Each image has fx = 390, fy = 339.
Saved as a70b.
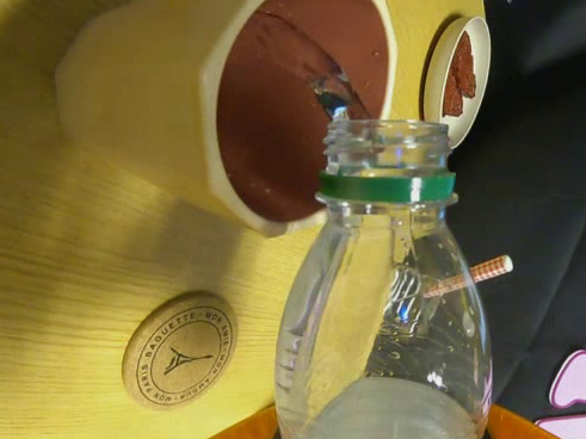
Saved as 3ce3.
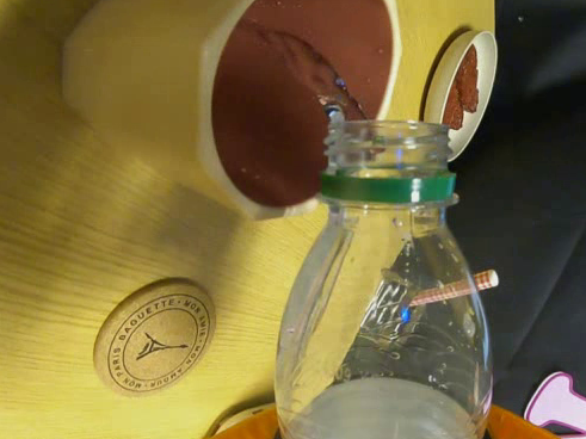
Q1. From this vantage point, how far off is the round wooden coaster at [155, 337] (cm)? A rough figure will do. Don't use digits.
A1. twenty-five centimetres

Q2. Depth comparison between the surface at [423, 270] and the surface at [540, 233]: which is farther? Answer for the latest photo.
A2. the surface at [540, 233]

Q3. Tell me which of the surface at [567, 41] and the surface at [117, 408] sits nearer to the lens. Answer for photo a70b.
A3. the surface at [117, 408]

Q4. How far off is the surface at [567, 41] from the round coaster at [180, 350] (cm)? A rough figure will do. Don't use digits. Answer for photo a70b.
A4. eighty-five centimetres

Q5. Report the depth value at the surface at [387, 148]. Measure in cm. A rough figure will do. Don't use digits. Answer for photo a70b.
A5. eight centimetres

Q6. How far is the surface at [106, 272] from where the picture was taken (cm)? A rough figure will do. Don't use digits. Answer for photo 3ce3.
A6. twenty centimetres

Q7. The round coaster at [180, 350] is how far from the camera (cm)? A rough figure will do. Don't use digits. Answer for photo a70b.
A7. twenty-five centimetres

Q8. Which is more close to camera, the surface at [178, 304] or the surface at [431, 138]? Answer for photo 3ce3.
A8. the surface at [431, 138]

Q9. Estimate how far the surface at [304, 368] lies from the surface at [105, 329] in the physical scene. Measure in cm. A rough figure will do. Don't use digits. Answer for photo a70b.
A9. sixteen centimetres

